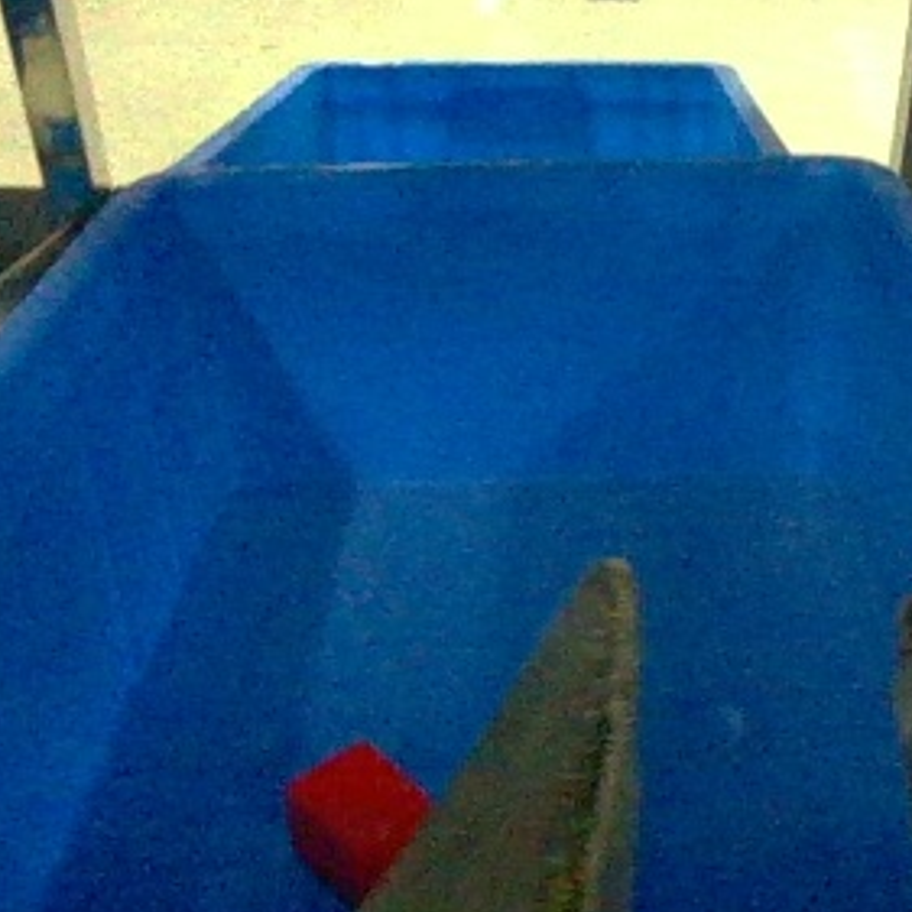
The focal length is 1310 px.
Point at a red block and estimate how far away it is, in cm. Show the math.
Position in the image: (358, 816)
Opposite edges: (305, 864), (402, 767)
Span in pixels = √((402 − 305)² + (864 − 767)²) = 137 px
True span ≈ 4.2 cm
Distance from the camera = focal length × true span / span in pixels = 1310 × 4.2 / 137 = 40.2 cm
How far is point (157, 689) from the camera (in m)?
0.49
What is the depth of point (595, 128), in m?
0.99
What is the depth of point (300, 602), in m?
0.55
